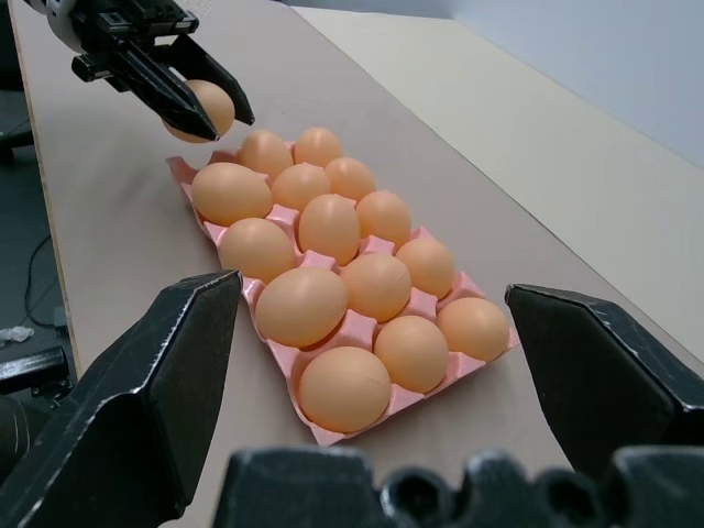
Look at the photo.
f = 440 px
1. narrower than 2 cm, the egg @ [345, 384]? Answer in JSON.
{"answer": false}
